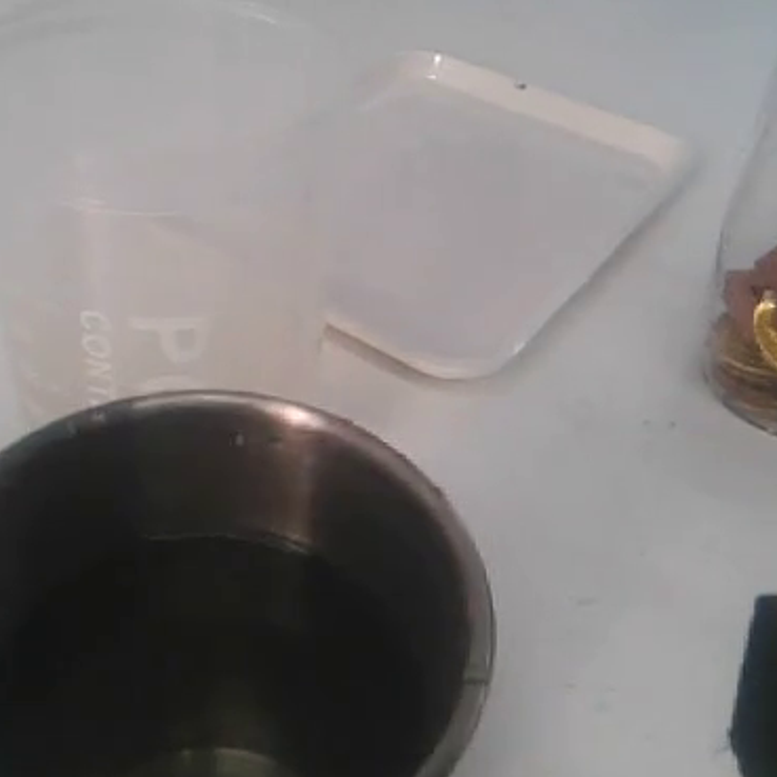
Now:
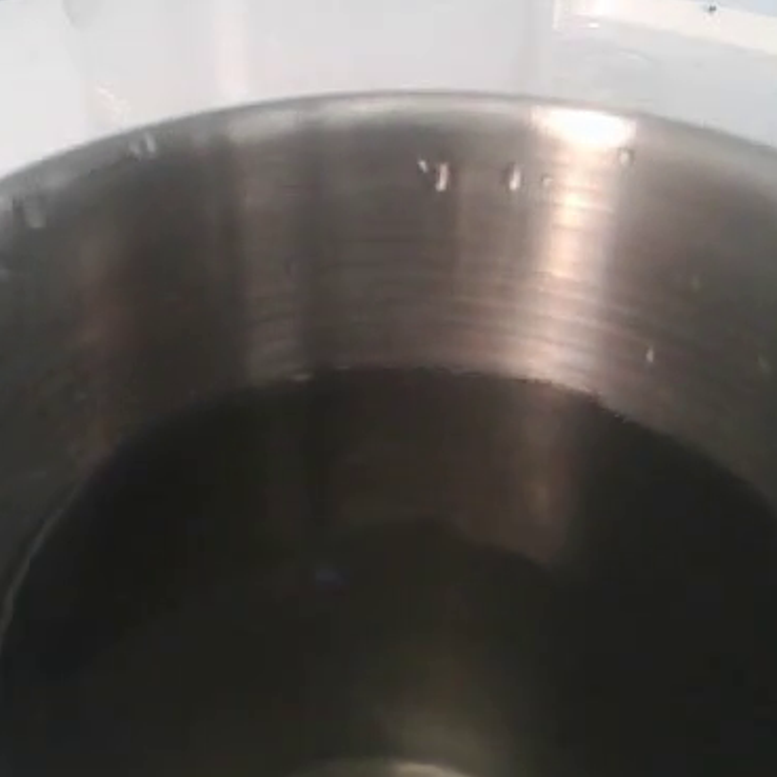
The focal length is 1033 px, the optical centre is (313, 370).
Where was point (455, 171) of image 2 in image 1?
[246, 437]
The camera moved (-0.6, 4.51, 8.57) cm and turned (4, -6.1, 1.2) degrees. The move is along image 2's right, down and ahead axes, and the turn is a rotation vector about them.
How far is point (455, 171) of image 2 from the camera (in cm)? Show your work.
In image 1: (246, 437)
Lens distortion: small
With the camera's turn undone = (246, 437) rotated by (-4, 6.1, -1.2) degrees = (358, 510)
Parallax in y = 510 − 171 = 339 px
Pixels from centre = 510 − 370 = 140 px
Depth = (focal length × move down − pixels from centre × move ahead) ÷ parallax = (1033 × 4.51 − 140 × 8.57) ÷ 339 = (4658.83 − 1199.8) ÷ 339 = 3459.03 ÷ 339 = 10.2 cm
